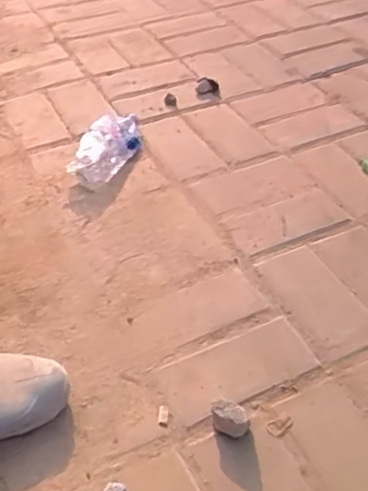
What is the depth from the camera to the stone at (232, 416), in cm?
66.8
